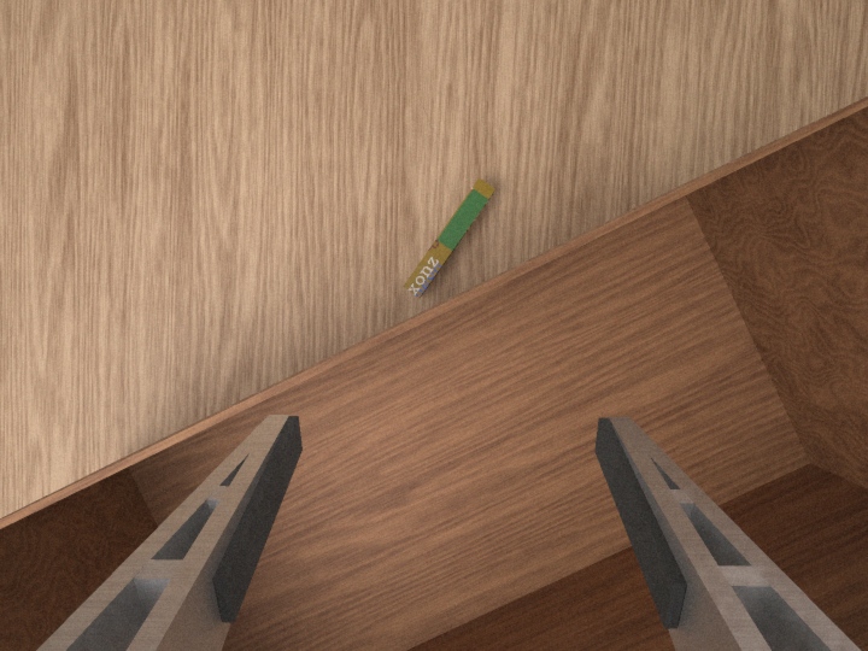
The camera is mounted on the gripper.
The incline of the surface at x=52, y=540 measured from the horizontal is 90 deg.
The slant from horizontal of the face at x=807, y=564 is 90 deg.
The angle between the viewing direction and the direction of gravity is 3 deg.
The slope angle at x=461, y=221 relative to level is 1 deg.
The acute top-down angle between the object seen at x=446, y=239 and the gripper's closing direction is 55 deg.
